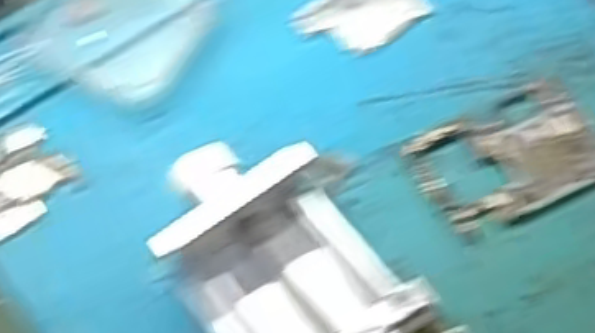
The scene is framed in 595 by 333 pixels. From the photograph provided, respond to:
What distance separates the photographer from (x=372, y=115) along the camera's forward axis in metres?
0.38

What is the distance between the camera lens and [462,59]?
1.290 ft

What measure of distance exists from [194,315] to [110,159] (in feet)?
0.24

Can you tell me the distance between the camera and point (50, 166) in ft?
1.22

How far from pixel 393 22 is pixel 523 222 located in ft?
0.34

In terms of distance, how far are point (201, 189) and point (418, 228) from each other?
0.260 ft

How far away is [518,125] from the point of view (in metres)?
0.37

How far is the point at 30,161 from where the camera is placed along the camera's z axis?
373mm

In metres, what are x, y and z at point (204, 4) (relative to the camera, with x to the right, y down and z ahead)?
(-0.037, -0.066, 0.399)

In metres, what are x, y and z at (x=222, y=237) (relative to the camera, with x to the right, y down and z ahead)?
(-0.026, 0.025, 0.344)

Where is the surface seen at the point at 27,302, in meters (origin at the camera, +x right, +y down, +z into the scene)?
(-0.095, 0.048, 0.350)

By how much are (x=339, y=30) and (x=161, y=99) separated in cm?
7.7

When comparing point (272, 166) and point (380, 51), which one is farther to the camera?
point (380, 51)

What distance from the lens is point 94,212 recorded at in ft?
1.19

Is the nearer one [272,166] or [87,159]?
[272,166]

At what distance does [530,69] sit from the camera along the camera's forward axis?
388mm

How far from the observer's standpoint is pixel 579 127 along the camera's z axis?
37.2 cm

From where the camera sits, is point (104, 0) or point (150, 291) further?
point (104, 0)

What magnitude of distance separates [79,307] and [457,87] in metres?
0.17

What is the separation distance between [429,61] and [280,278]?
0.12 m

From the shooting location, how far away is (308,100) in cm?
38.3
